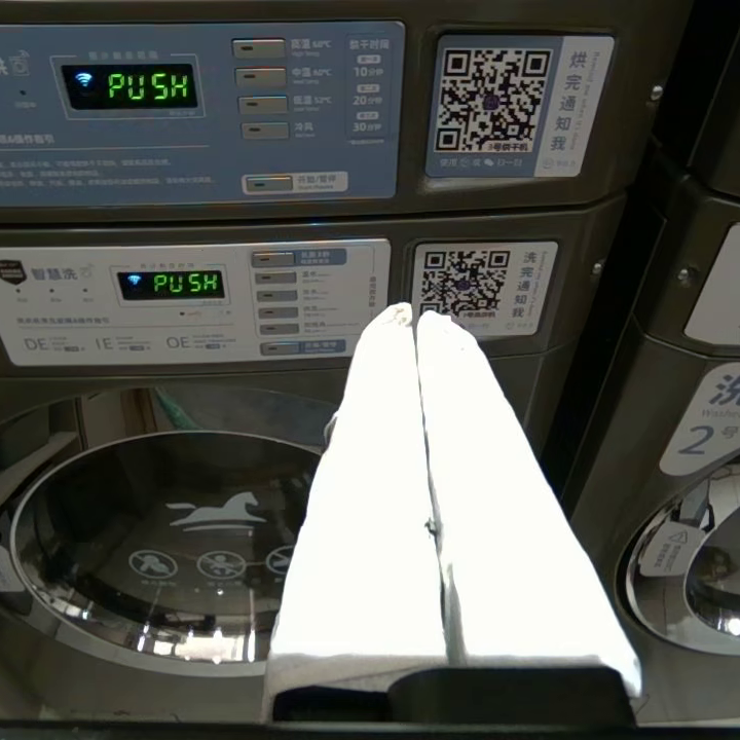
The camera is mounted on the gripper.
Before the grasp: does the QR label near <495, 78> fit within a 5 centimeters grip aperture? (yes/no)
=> No
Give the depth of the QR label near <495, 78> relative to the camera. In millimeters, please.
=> 390 millimeters
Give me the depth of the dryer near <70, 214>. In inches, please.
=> 16.8 inches
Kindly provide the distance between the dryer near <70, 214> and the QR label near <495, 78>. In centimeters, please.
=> 27.2 centimeters
